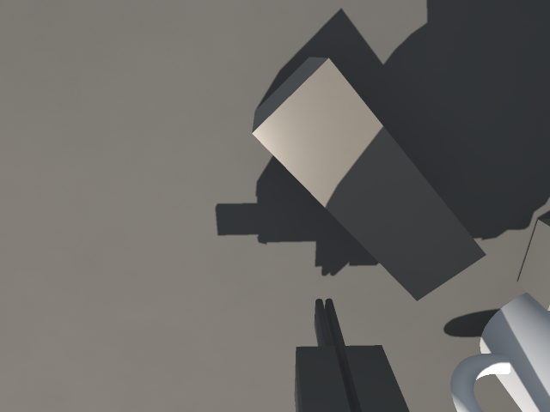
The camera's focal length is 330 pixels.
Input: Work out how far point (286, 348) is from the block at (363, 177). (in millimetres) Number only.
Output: 128
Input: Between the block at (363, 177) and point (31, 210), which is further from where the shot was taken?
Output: point (31, 210)
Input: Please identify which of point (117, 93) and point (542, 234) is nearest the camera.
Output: point (117, 93)
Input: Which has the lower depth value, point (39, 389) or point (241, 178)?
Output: point (241, 178)
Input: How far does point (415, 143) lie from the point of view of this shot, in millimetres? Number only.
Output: 144
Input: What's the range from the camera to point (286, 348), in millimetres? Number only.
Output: 192
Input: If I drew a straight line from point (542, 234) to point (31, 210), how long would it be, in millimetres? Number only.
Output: 238
